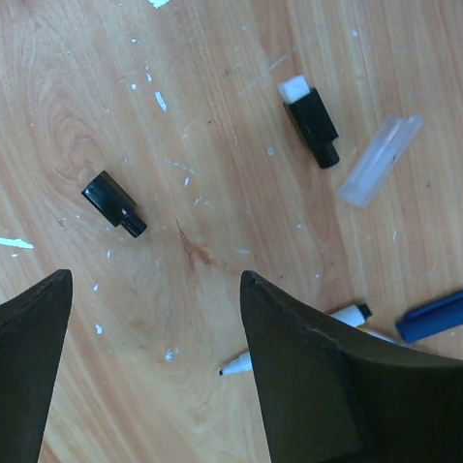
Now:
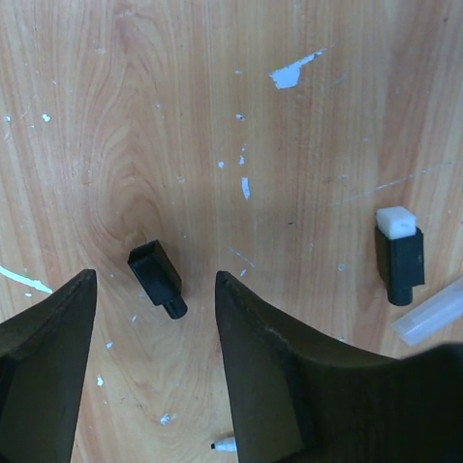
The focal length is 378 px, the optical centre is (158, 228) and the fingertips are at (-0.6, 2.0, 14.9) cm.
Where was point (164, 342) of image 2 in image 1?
[142, 271]
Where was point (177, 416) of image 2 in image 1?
[179, 349]
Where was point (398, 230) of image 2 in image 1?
[294, 92]
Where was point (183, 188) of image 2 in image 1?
[110, 117]
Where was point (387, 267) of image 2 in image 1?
[303, 134]
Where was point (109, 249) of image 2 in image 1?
[68, 191]
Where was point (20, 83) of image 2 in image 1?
out of view
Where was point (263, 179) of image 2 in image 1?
[173, 89]
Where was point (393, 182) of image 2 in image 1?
[282, 58]
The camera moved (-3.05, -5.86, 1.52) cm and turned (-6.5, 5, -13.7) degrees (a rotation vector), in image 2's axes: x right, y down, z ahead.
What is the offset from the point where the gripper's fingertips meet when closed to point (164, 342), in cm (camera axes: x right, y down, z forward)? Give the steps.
Same point in image 1: (142, 271)
Lens distortion: small
With the camera's turn undone = (142, 271) rotated by (6.5, -5, 13.7) degrees = (105, 220)
Shift in y = 220 − 342 = -122 px
Pixels from centre = 220 − 228 = -8 px
Depth = (focal length × move down − pixels from centre × move ahead) / shift = (378 × (-5.86) − (-8) × 1.52) / (-122) = (-2215.08 − (-12.16)) / (-122) = -2202.92 / (-122) = 18.1 cm
Right of the camera = (x − centre x) × depth / focal length = (164 − 158) × 18.1 / 378 = 0.3 cm
Down from the camera = (y − centre y) × depth / focal length = (342 − 228) × 18.1 / 378 = 5.5 cm
Offset = (right, down, depth) − fingertips = (0.3, 5.5, 18.1) − (-0.6, 2.0, 14.9) = (0.9, 3.5, 3.2) cm
Is that point where the fingertips would close? no
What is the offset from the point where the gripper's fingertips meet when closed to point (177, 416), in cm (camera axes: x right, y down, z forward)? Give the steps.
Same point in image 1: (179, 349)
Lens distortion: small
With the camera's turn undone = (179, 349) rotated by (6.5, -5, 13.7) degrees = (123, 301)
Shift in y = 301 − 416 = -115 px
Pixels from centre = 301 − 228 = 73 px
Depth = (focal length × move down − pixels from centre × move ahead) / shift = (378 × (-5.86) − 73 × 1.52) / (-115) = (-2215.08 − 110.96) / (-115) = -2326.04 / (-115) = 20.2 cm
Right of the camera = (x − centre x) × depth / focal length = (177 − 158) × 20.2 / 378 = 1.0 cm
Down from the camera = (y − centre y) × depth / focal length = (416 − 228) × 20.2 / 378 = 10.0 cm
Offset = (right, down, depth) − fingertips = (1.0, 10.0, 20.2) − (-0.6, 2.0, 14.9) = (1.6, 8.0, 5.3) cm
Is that point where the fingertips would close? no
